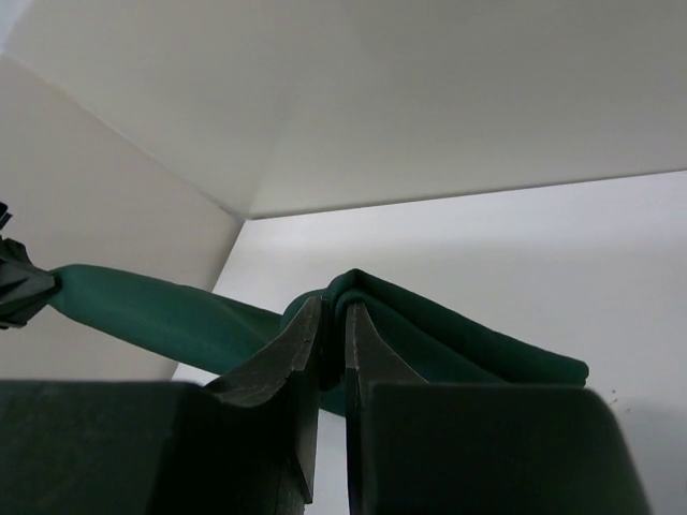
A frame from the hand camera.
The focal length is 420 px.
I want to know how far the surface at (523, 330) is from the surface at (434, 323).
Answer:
Straight line: 15.7 inches.
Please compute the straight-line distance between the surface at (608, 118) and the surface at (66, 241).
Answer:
34.6 inches or so.
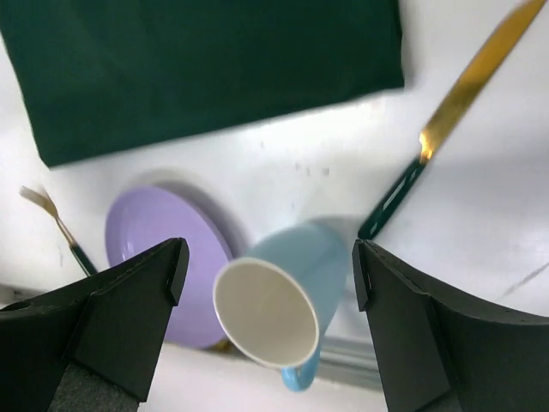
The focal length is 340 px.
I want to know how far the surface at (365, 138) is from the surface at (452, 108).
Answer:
Straight line: 2.5 inches.
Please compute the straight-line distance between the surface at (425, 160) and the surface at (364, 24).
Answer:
4.1 inches or so.
